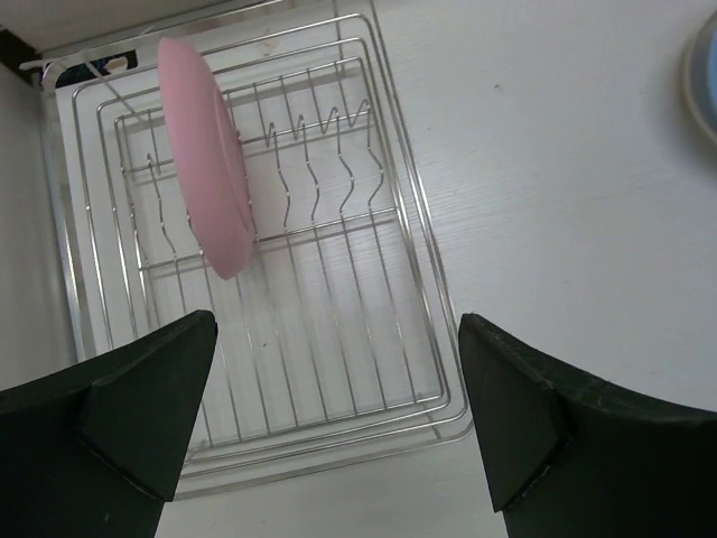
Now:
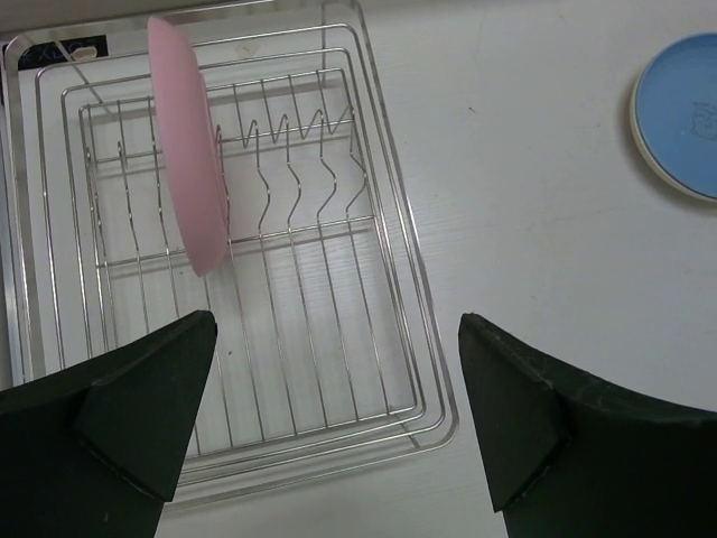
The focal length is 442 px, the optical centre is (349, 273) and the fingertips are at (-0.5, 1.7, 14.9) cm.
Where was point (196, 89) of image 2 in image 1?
[206, 101]
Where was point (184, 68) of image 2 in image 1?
[192, 84]
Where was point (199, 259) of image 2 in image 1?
[219, 264]
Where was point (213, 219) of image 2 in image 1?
[230, 225]
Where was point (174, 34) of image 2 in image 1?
[182, 51]
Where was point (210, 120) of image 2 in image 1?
[227, 125]
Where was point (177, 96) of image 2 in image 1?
[186, 113]
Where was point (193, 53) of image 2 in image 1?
[205, 64]
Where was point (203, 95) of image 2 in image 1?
[215, 105]
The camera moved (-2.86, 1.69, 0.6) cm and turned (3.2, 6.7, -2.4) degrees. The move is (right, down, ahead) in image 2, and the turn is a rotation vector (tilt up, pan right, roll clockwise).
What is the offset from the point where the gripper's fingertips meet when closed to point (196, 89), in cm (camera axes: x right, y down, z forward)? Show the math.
In image 1: (206, 101)
Lens distortion: small
Without the rotation = (206, 101) rotated by (-3.2, -6.7, 2.4) degrees = (157, 115)
Parallax in x = 157 − 196 = -39 px
Pixels from centre = 157 − 349 = -192 px
Depth = (focal length × move right − pixels from centre × move ahead) ÷ parallax = (442 × (-2.86) − (-192) × 0.6) ÷ (-39) = (-1264.12 − (-115.2)) ÷ (-39) = -1148.92 ÷ (-39) = 29.5 cm
Right of the camera ≈ -10.4 cm
Down from the camera ≈ -12.4 cm
From the fingertips = (right, down, depth) − fingertips = (-10.4, -12.4, 29.5) − (-0.5, 1.7, 14.9) = (-9.9, -14.1, 14.6) cm
Is that point where the fingertips would close? no
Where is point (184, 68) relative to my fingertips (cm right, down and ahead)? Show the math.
In image 1: (192, 84)
Lens distortion: small
Without the rotation = (192, 84) rotated by (-3.2, -6.7, 2.4) degrees = (143, 97)
Parallax in x = 143 − 184 = -41 px
Pixels from centre = 143 − 349 = -206 px
Depth = (focal length × move right − pixels from centre × move ahead) ÷ parallax = (442 × (-2.86) − (-206) × 0.6) ÷ (-41) = (-1264.12 − (-123.6)) ÷ (-41) = -1140.52 ÷ (-41) = 27.8 cm
Right of the camera ≈ -10.6 cm
Down from the camera ≈ -13.0 cm
From the fingertips = (right, down, depth) − fingertips = (-10.6, -13.0, 27.8) − (-0.5, 1.7, 14.9) = (-10.1, -14.7, 12.9) cm
Is that point where the fingertips would close? no
